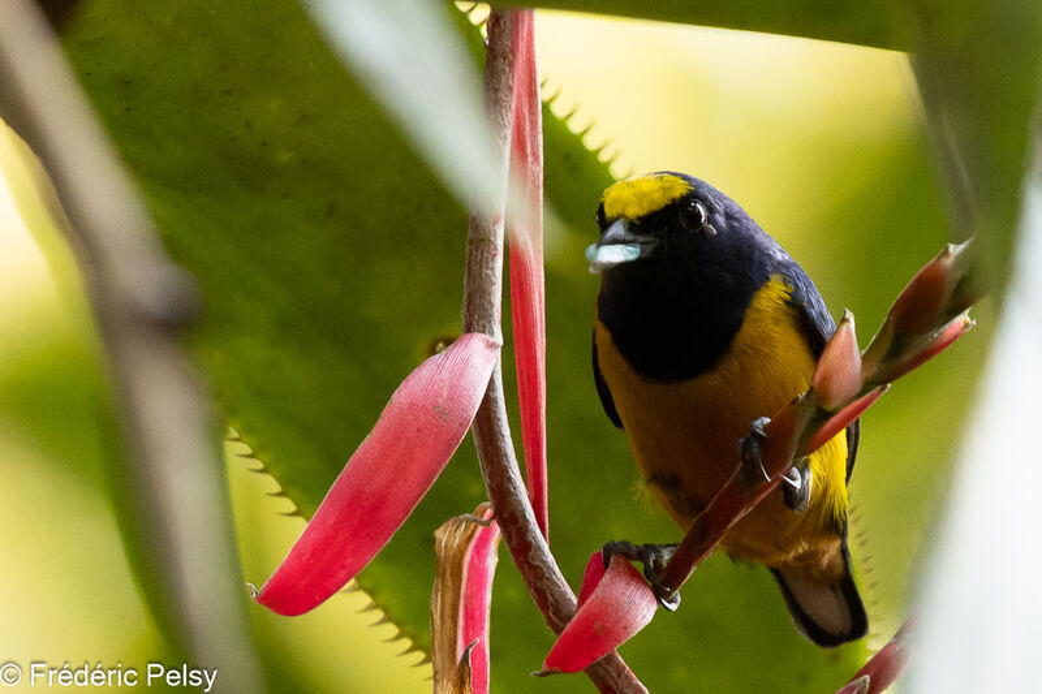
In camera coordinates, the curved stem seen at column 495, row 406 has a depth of 26.4 cm.
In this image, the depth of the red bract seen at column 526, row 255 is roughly 28.1 cm.
